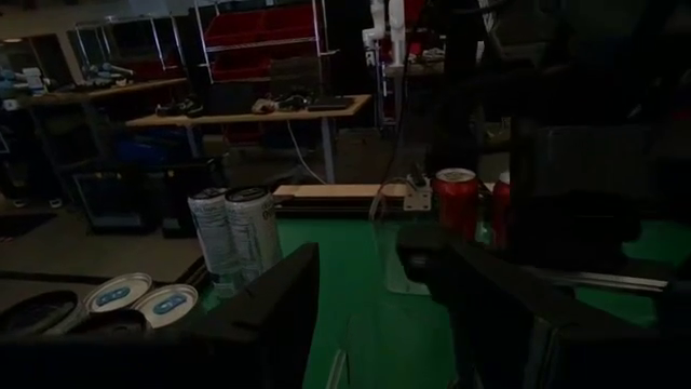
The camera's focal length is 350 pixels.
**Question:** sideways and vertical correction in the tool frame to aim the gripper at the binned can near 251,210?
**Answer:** Left: 4.9 inches; down: 3.9 inches.

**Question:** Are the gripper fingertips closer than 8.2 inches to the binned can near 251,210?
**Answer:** No.

